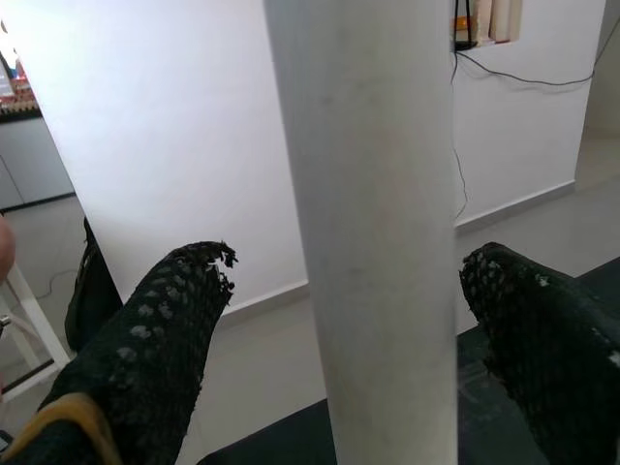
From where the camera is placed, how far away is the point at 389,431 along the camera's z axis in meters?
0.09

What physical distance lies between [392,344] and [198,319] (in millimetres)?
41

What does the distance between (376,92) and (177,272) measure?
0.05 meters

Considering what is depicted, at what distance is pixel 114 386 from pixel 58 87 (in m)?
1.13

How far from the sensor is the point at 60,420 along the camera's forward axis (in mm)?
53

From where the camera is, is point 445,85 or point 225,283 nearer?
point 445,85

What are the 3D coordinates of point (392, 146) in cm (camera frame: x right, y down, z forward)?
(1.4, -1.4, 6.7)

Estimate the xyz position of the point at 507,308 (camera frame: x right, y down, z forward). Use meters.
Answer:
(0.040, 0.016, 0.080)

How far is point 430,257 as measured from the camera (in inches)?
3.18

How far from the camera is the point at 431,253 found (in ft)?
0.27

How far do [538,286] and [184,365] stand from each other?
0.07m

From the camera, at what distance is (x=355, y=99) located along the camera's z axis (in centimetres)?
6.5

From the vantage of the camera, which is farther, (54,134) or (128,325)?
(54,134)

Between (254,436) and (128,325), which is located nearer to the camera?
(128,325)

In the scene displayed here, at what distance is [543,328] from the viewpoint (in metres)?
0.07

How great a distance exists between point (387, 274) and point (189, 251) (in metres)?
0.04

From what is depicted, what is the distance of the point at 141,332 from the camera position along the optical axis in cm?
6.4

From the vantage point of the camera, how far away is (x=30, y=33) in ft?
2.92

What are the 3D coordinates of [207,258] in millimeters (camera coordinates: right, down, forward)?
(-25, 7, 91)

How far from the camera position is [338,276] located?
0.08m

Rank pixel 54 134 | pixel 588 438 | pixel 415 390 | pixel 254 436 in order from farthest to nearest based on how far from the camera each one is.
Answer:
1. pixel 54 134
2. pixel 254 436
3. pixel 415 390
4. pixel 588 438

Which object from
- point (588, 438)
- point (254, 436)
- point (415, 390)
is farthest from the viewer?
point (254, 436)
